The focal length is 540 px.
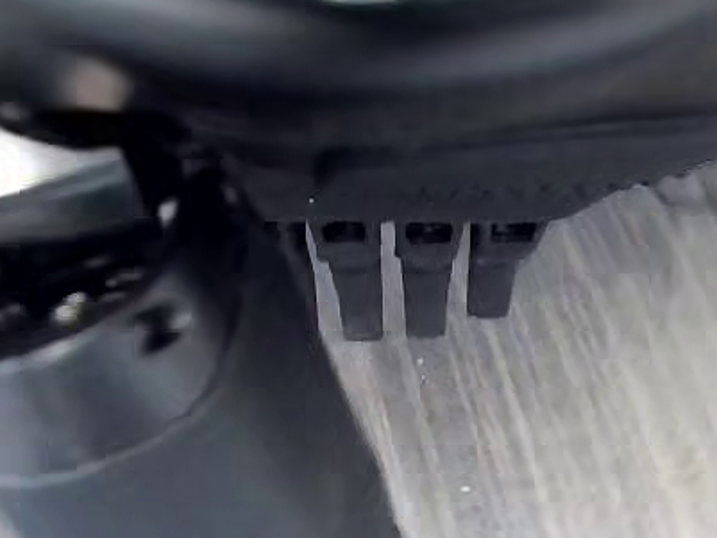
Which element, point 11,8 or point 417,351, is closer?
point 11,8

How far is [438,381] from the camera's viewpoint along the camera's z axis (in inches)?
23.83

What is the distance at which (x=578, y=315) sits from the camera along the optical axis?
636 mm

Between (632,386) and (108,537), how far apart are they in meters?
0.655

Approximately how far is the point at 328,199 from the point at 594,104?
3.4 cm

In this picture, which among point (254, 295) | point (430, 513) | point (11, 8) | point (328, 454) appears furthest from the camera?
point (430, 513)

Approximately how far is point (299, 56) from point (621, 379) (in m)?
0.666

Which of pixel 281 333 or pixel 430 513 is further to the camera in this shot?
pixel 430 513

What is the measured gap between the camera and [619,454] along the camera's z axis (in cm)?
57.6

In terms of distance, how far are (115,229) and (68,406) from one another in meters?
0.020

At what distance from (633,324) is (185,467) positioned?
0.669 meters

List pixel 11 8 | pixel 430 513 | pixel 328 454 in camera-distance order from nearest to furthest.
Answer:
pixel 11 8 → pixel 328 454 → pixel 430 513

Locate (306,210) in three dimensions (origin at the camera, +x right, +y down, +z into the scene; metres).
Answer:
(-0.007, -0.008, 0.072)

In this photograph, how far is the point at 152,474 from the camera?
0.067 metres

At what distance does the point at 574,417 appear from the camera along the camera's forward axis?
59.1 cm

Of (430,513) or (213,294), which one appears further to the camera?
(430,513)

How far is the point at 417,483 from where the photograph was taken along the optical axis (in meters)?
0.576

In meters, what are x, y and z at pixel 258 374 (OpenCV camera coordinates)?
(-0.012, 0.013, 0.070)

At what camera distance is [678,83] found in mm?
57

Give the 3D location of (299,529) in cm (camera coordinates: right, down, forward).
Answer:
(-0.9, 4.1, 8.7)

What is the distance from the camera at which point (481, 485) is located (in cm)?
57.3

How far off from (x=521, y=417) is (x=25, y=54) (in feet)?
2.010

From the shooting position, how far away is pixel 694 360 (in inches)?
24.35
